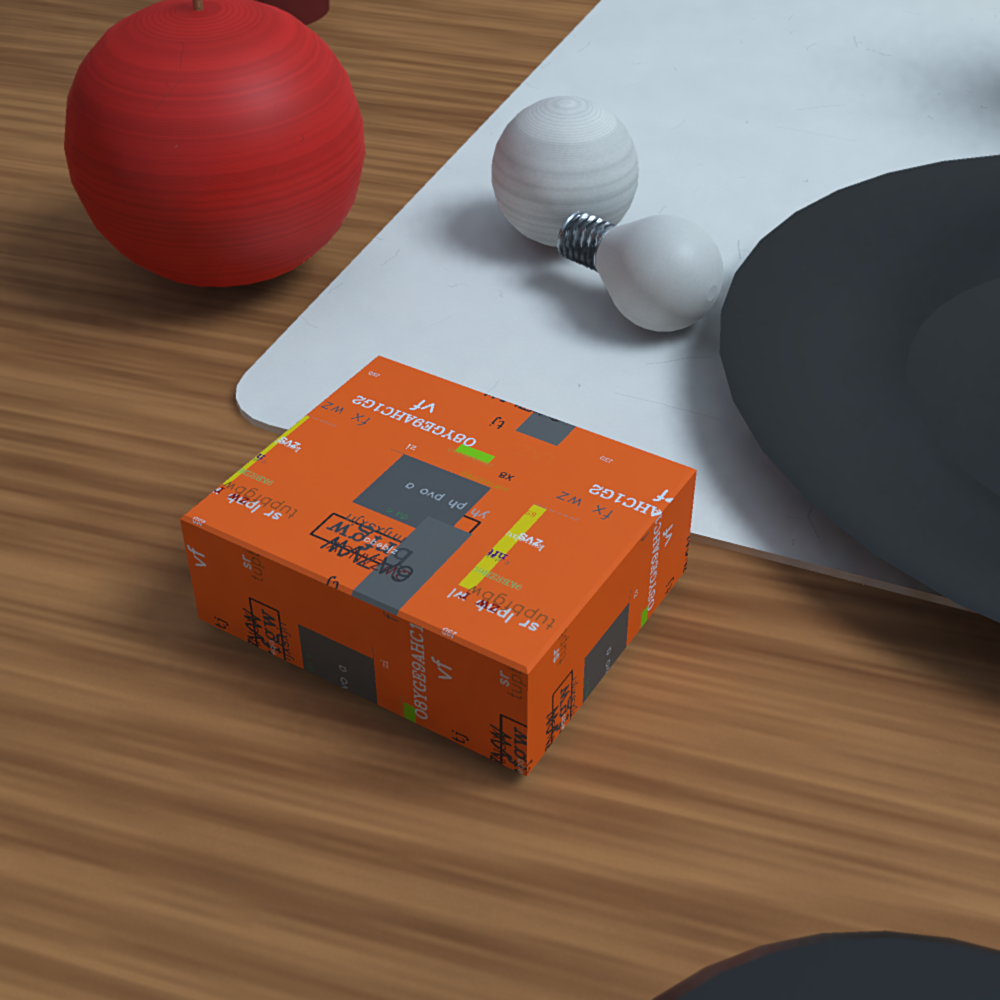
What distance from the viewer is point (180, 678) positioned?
11.71 inches

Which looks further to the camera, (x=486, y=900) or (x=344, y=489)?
(x=344, y=489)

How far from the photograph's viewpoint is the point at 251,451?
0.36 meters

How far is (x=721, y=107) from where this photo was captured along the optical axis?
50.2 cm

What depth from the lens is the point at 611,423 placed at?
0.36 m

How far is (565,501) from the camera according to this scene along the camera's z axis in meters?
0.29

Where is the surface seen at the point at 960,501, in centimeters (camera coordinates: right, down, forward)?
(10.3, 0.0, 32.3)

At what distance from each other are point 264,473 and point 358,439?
22 millimetres

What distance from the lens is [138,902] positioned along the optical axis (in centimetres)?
25.6

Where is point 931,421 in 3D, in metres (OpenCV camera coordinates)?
(0.106, -0.019, 0.354)

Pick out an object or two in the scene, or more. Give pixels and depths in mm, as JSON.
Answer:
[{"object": "ball", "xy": [563, 166], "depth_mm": 398}, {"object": "bulb", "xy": [649, 266], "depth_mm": 372}]

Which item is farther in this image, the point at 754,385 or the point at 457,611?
the point at 754,385

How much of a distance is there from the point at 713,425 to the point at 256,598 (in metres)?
0.13

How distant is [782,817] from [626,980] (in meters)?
0.05

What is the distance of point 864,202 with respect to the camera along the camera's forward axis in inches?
16.51

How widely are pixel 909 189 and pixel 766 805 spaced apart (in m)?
0.23

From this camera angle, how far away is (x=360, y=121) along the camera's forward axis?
1.295 ft

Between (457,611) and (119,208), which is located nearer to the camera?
(457,611)
